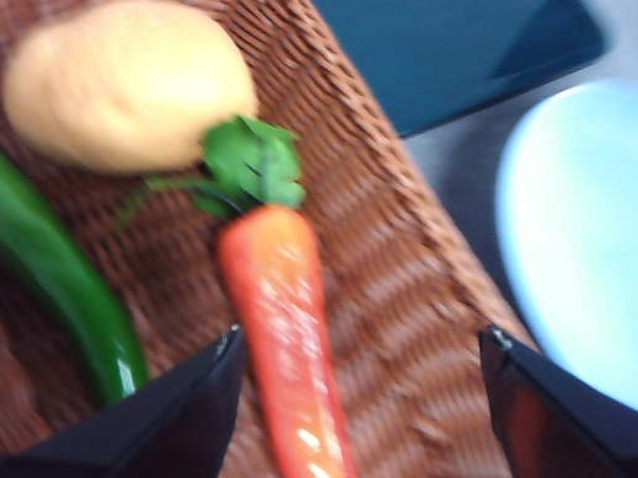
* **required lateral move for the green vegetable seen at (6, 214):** left
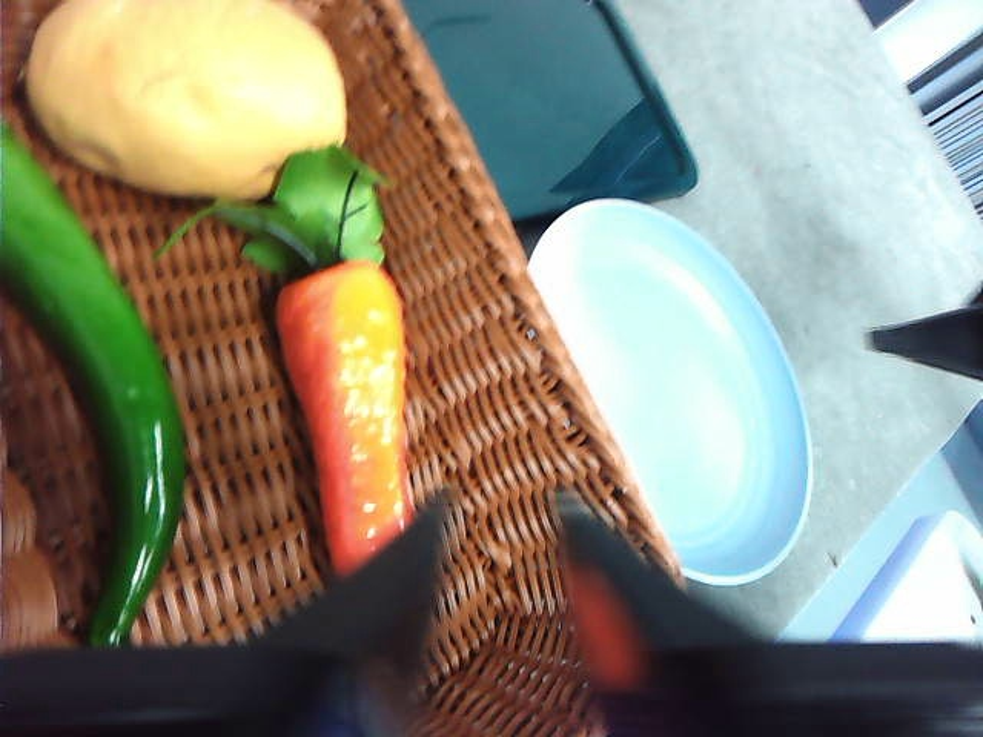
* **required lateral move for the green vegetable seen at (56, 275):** left
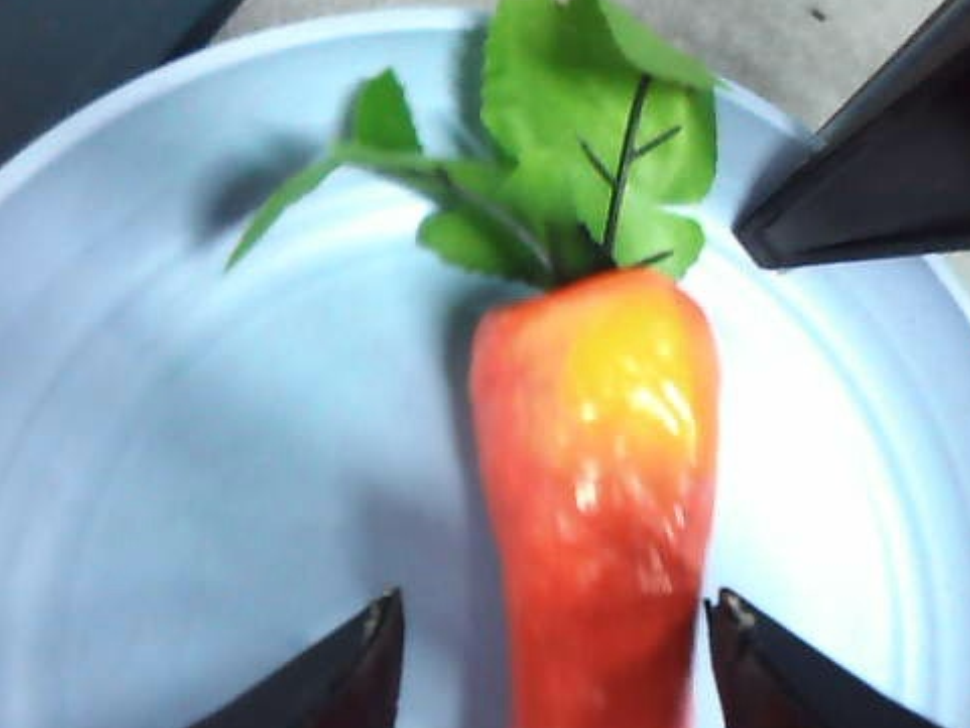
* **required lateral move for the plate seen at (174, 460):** left
